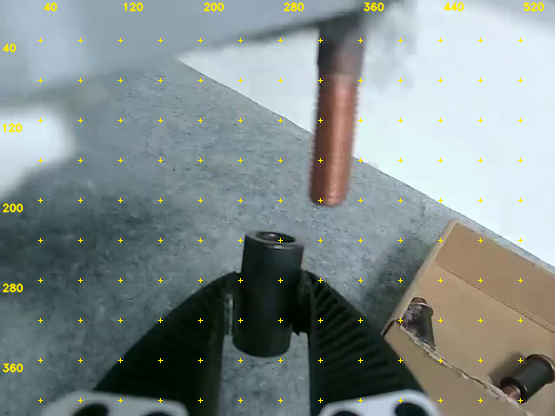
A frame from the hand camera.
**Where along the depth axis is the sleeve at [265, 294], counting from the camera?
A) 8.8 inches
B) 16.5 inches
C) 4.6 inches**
C

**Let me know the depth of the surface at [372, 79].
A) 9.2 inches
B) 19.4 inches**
B

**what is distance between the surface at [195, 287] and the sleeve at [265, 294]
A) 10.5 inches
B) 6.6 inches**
B

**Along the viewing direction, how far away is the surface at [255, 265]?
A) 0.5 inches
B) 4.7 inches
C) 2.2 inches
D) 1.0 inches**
B

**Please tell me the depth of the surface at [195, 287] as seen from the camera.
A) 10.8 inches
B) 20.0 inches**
A

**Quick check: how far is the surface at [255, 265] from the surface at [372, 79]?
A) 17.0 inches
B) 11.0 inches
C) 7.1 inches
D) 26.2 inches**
A

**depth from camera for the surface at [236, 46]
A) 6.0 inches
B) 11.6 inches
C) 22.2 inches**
C

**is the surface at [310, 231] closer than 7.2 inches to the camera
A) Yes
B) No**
B

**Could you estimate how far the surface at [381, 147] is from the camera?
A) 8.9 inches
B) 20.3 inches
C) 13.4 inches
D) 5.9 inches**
B

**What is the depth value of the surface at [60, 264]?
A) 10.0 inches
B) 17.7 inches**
A

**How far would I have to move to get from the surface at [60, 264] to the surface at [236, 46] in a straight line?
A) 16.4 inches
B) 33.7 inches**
A

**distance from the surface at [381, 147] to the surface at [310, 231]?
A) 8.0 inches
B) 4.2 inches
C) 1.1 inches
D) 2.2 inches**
A

